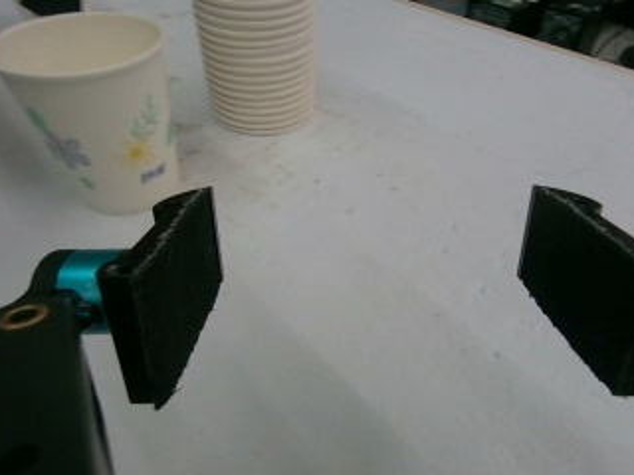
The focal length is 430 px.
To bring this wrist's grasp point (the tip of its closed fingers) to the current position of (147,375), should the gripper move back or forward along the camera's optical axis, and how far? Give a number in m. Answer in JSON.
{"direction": "back", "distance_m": 0.037}

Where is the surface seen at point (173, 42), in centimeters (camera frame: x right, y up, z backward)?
(-13.0, 17.7, -39.5)

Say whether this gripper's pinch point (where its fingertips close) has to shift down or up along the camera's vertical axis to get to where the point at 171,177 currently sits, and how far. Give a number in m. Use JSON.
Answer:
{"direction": "up", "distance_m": 0.039}

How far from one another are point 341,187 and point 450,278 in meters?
0.08

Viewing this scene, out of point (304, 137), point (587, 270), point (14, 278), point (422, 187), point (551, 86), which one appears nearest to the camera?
point (587, 270)

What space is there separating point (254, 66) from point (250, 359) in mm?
170

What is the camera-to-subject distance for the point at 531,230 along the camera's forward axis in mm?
107

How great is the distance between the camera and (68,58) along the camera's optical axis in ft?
0.73

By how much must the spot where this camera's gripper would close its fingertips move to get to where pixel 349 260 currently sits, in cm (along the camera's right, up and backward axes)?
(0.2, -0.5, -9.7)

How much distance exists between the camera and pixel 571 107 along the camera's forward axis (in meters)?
0.32

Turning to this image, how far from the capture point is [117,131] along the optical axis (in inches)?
7.70

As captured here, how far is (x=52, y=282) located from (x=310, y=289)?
123 millimetres

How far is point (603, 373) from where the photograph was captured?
0.263 ft

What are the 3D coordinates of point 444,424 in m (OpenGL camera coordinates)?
(0.046, -0.067, -0.153)

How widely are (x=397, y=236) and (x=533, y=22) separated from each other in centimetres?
165.6

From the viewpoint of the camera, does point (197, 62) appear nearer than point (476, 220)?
No

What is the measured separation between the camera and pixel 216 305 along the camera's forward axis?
19.0cm

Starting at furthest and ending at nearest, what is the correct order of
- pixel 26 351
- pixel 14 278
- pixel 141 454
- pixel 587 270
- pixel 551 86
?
pixel 551 86
pixel 14 278
pixel 141 454
pixel 587 270
pixel 26 351

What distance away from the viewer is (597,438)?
0.15 metres

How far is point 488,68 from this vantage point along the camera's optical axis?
36.6 centimetres

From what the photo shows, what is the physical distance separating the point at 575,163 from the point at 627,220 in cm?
5.5

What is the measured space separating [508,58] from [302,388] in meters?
0.36

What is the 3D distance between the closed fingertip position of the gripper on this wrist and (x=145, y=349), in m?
0.06

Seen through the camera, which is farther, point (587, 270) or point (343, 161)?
point (343, 161)

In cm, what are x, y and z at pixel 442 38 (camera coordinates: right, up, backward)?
(12.3, 19.4, -41.3)

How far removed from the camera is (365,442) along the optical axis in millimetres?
149

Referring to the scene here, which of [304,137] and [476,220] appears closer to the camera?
[476,220]
